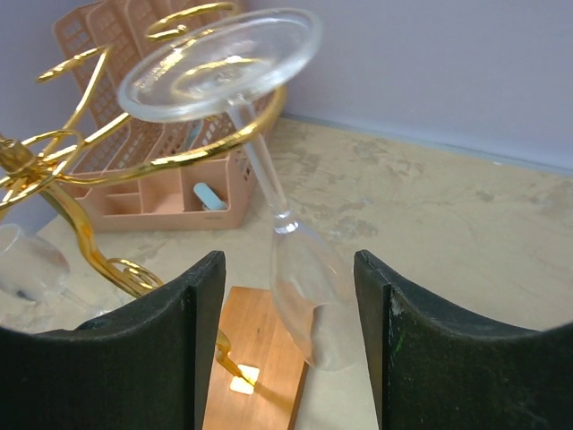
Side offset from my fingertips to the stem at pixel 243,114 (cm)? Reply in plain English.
It's 1.2 cm left.
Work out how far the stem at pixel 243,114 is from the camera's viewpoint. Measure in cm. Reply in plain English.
I'd estimate 9.9 cm.
